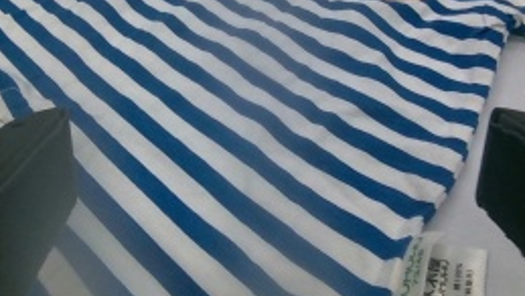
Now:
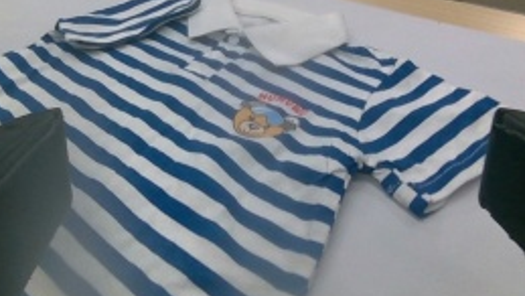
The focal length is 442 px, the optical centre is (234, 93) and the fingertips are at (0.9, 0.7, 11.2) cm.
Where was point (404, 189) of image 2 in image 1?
out of view
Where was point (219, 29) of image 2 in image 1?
out of view
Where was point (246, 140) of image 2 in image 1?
[391, 1]
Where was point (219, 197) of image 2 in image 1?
[376, 46]
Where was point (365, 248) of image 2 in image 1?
out of view
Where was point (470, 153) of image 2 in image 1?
out of view
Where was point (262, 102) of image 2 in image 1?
out of view
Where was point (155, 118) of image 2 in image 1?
out of view
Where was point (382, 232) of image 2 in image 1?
out of view
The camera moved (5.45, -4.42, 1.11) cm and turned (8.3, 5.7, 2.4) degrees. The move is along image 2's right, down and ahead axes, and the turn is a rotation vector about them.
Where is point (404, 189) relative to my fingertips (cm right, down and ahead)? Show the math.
Same point in image 1: out of view, so can't triangulate
Estimated depth ~ 21.7 cm
Right of the camera = (x - centre x) * depth / focal length = (404 - 234) * 21.7 / 442 = 8.3 cm
Down from the camera = (y - centre y) * depth / focal length = (189 - 93) * 21.7 / 442 = 4.7 cm
Offset = (right, down, depth) - fingertips = (8.3, 4.7, 21.7) - (0.9, 0.7, 11.2) = (7.4, 4.0, 10.5) cm
Between the fingers? no
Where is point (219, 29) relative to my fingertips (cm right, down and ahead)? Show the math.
Same point in image 1: out of view, so can't triangulate
Estimated depth ~ 34.3 cm
Right of the camera = (x - centre x) * depth / focal length = (219 - 234) * 34.3 / 442 = -1.2 cm
Down from the camera = (y - centre y) * depth / focal length = (29 - 93) * 34.3 / 442 = -5.0 cm
Offset = (right, down, depth) - fingertips = (-1.2, -5.0, 34.3) - (0.9, 0.7, 11.2) = (-2.1, -5.7, 23.1) cm
Between the fingers? no
